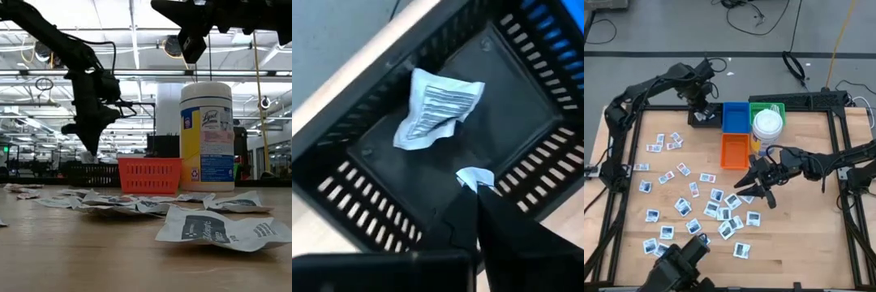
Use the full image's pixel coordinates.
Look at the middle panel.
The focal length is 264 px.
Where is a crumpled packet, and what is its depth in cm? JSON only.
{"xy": [433, 109], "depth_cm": 15.2}
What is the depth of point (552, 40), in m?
0.138
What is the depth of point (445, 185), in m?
0.181
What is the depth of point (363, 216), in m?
0.145
